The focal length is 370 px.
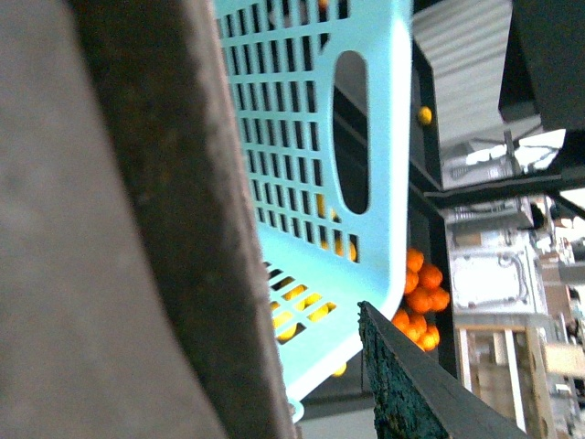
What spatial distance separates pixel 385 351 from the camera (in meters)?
0.081

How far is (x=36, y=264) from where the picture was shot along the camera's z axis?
56mm

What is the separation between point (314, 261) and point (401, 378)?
22.4 cm

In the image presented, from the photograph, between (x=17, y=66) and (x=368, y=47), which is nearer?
(x=17, y=66)

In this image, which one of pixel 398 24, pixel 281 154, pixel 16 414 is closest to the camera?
pixel 16 414

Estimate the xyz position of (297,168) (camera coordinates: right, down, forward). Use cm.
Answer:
(0.4, -4.2, 27.6)

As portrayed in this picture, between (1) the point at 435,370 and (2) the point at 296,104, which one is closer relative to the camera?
(1) the point at 435,370

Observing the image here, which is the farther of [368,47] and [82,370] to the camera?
[368,47]

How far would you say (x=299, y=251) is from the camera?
0.305 metres

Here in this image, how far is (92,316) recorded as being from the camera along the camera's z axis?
0.060 m

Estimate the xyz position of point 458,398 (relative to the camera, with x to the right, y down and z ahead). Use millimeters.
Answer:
(30, 31, 65)

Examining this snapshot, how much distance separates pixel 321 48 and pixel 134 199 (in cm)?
20.3

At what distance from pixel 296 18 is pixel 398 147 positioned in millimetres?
105

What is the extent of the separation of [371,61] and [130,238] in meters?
0.191

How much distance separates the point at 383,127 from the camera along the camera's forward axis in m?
0.224

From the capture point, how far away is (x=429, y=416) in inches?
2.46

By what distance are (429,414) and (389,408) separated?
18 mm

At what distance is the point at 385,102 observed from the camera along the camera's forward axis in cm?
21.6

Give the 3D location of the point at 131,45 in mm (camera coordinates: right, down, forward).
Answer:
(-28, -31, 63)

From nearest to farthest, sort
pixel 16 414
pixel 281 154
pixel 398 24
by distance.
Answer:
pixel 16 414, pixel 398 24, pixel 281 154

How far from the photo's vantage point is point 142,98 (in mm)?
64

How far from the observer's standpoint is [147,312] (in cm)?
6.6

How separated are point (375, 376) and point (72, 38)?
9.2 cm
